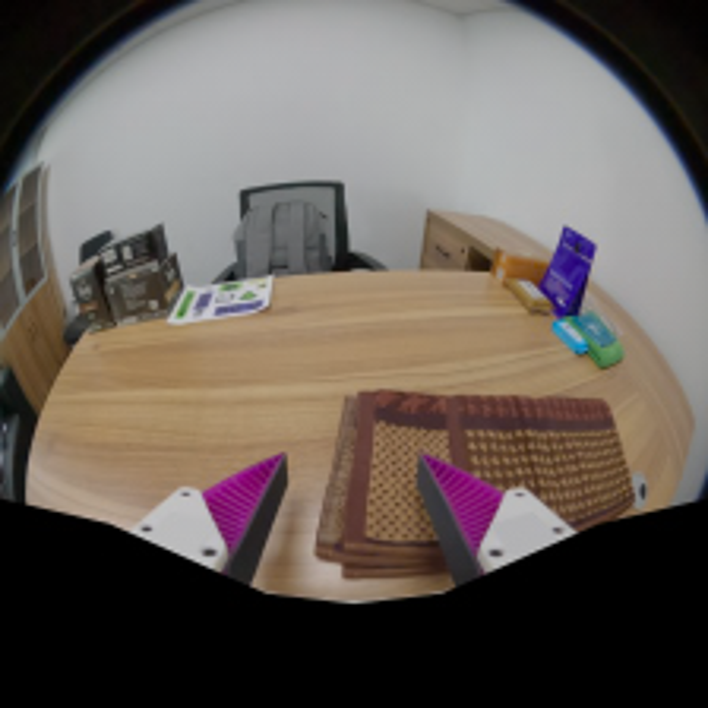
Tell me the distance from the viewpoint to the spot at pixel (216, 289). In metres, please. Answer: 0.494m
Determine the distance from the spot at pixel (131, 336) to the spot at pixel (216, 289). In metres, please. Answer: 0.200m
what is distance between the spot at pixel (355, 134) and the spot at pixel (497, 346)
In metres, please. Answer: 1.435m
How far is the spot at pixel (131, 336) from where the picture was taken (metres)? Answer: 0.373m
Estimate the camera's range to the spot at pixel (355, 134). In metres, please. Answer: 1.162m
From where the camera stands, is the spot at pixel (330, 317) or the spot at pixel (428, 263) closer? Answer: The spot at pixel (330, 317)
